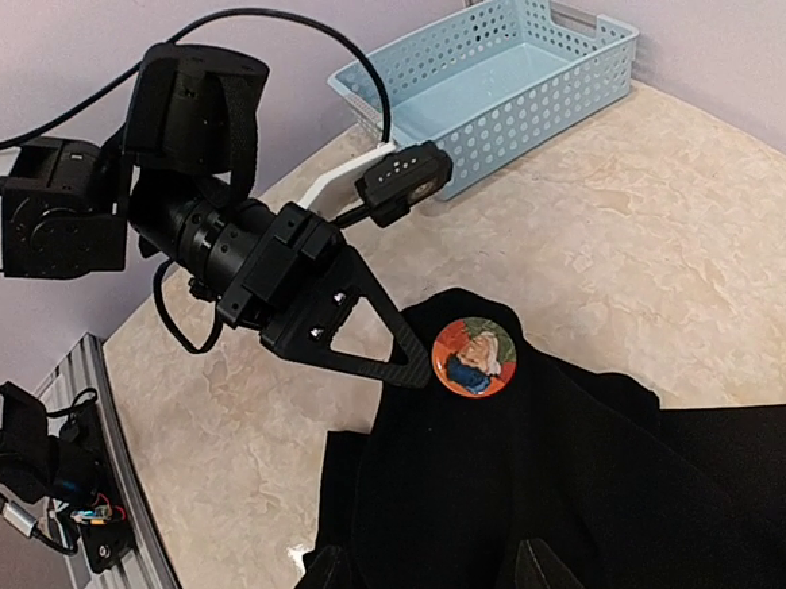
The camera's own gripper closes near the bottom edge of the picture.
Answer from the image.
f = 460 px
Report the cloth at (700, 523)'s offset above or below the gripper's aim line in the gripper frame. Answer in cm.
12.8 centimeters down
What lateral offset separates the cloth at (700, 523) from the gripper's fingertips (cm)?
17.6 centimeters to the right
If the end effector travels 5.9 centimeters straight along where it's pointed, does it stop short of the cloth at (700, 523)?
yes
